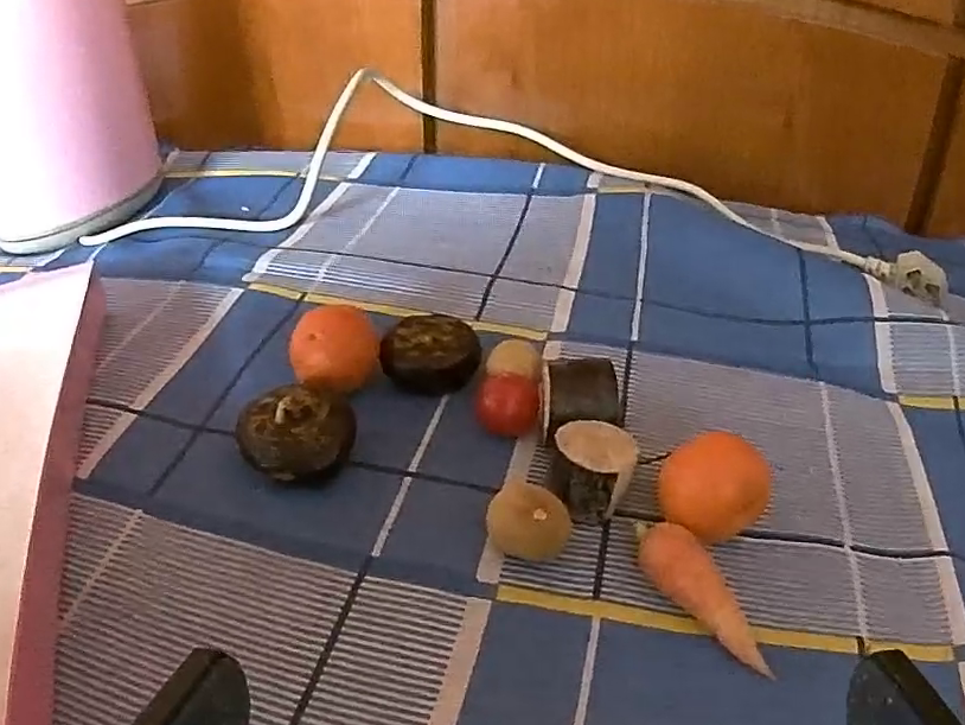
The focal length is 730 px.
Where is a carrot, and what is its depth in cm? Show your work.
Location: (677, 564)
Endpoints: (640, 526), (756, 643)
Size in the image = √((756 - 640)² + (643 - 526)²) = 165 px
Actual size ≈ 5.4 cm
Depth = focal length · actual size / size in the image = 730 · 5.4 / 165 = 23.9 cm
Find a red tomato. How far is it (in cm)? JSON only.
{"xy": [505, 398], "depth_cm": 28.5}
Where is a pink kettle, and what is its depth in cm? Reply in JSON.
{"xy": [58, 163], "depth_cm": 37.4}
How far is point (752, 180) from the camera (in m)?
0.507
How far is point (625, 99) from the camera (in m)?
0.486
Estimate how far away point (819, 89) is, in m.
0.453
